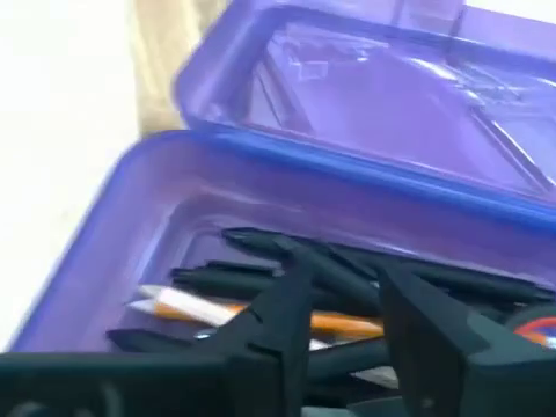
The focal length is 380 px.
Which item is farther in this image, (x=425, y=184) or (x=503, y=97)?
(x=503, y=97)

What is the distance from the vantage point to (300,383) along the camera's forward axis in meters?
0.082

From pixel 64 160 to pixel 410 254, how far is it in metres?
0.179

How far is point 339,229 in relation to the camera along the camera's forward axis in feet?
0.570

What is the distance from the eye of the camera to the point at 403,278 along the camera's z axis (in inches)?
3.55

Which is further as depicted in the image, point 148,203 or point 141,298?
point 148,203

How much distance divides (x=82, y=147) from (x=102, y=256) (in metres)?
0.064

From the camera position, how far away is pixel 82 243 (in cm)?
18.0

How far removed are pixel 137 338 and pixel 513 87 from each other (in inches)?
9.47

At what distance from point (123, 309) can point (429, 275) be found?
0.130 metres

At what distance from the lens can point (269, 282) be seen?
16.0 cm

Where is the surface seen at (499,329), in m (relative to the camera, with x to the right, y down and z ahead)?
(0.039, 0.021, 0.063)

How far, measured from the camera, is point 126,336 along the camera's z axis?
0.507 feet

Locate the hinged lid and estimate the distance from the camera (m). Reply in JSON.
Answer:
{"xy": [425, 104], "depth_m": 0.209}

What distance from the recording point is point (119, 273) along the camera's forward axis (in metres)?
0.176

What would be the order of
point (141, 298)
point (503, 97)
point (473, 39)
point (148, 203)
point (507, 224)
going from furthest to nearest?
1. point (473, 39)
2. point (503, 97)
3. point (148, 203)
4. point (141, 298)
5. point (507, 224)

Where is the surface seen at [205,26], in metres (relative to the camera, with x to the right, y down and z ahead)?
(-0.045, -0.116, 0.244)

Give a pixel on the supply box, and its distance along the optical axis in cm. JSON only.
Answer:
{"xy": [147, 209], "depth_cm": 18.9}

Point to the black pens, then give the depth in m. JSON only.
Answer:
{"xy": [257, 241], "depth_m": 0.170}

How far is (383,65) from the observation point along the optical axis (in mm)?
223
